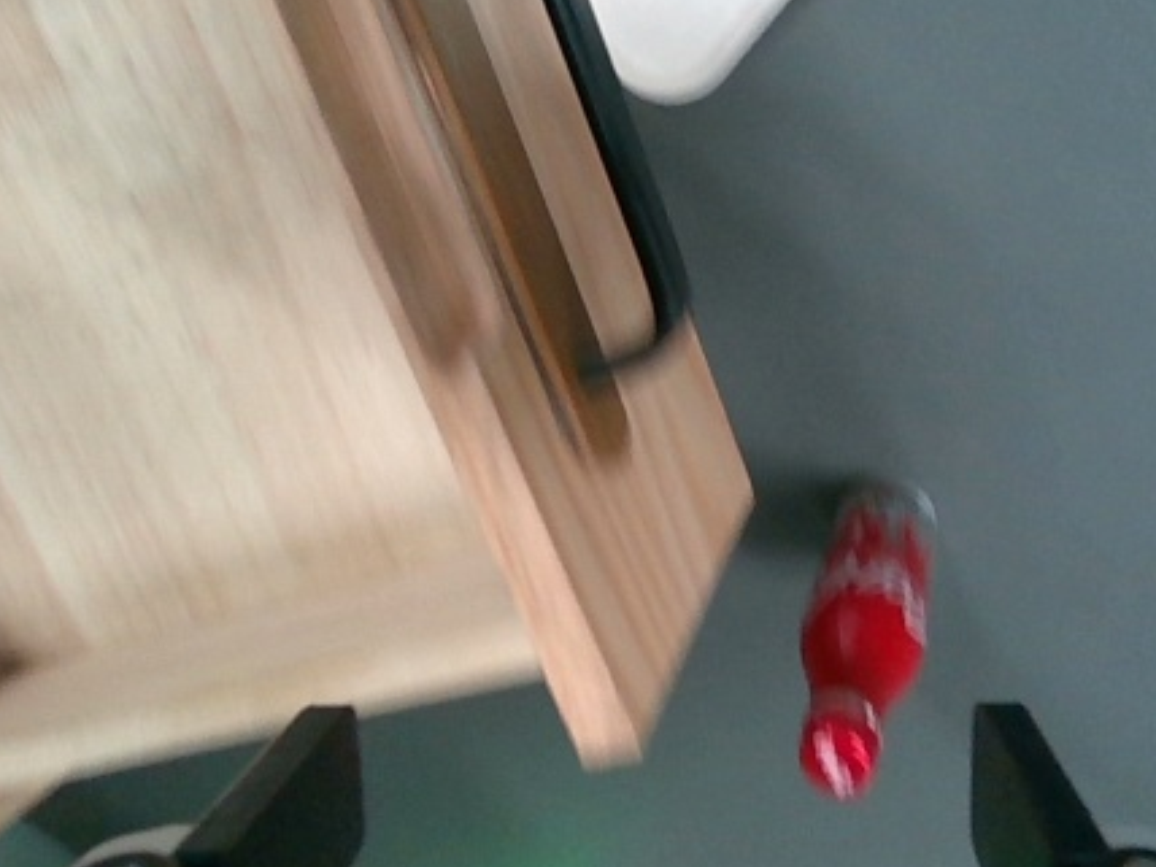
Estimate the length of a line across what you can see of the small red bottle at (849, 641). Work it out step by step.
Actual size ≈ 5.1 cm
Edges: (803, 638), (925, 646)
Size in the image = √((925 - 803)² + (646 - 638)²) = 122 px
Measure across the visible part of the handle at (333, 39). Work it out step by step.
Actual size ≈ 1.8 cm
Edges: (301, 53), (383, 18)
Size in the image = √((383 - 301)² + (53 - 18)²) = 89 px
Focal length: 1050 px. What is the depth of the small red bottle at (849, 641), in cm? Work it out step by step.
Distance from the camera = focal length · actual size / size in the image = 1050 · 5.1 / 122 = 43.9 cm
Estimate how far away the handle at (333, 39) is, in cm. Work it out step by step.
Distance from the camera = focal length · actual size / size in the image = 1050 · 1.8 / 89 = 21.2 cm
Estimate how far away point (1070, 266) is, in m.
0.48
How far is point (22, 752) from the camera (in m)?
0.32
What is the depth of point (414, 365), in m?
0.21
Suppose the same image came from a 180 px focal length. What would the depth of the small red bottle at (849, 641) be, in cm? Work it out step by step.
Distance from the camera = focal length · actual size / size in the image = 180 · 5.1 / 122 = 7.5 cm
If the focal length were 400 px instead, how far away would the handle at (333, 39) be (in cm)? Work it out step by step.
Distance from the camera = focal length · actual size / size in the image = 400 · 1.8 / 89 = 8.1 cm
